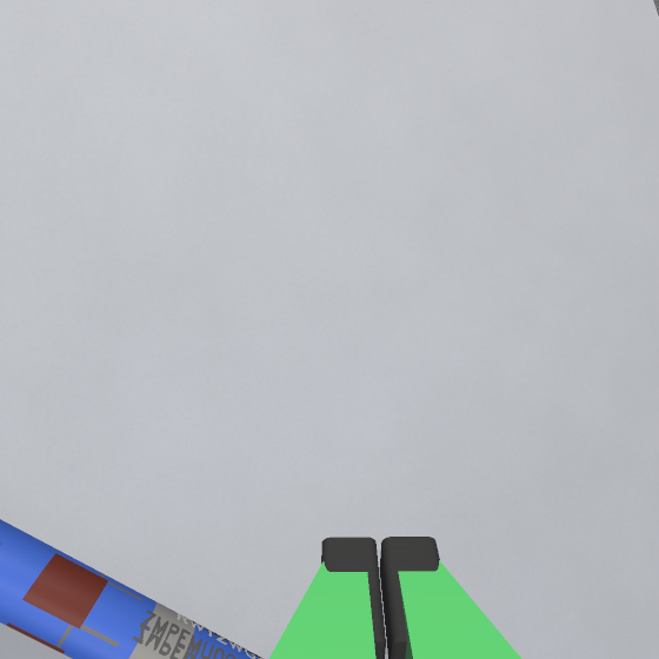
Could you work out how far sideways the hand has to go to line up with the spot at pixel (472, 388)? right: 26 millimeters
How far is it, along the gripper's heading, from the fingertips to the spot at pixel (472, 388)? about 36 millimeters
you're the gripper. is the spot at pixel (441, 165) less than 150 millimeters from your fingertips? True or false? true
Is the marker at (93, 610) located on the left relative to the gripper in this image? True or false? true
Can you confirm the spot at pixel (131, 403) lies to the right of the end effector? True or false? false
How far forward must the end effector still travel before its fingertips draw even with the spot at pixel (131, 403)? about 21 millimeters
